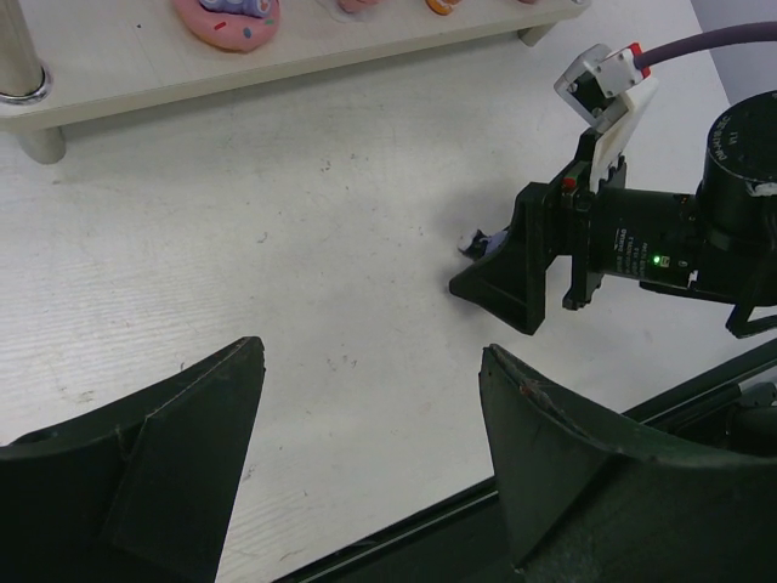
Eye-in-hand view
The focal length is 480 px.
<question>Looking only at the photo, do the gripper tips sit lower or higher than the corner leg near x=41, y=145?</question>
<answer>Lower</answer>
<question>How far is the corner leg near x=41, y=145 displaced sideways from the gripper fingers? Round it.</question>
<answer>Left 19 centimeters</answer>
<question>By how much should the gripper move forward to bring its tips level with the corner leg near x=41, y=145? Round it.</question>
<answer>15 centimeters</answer>
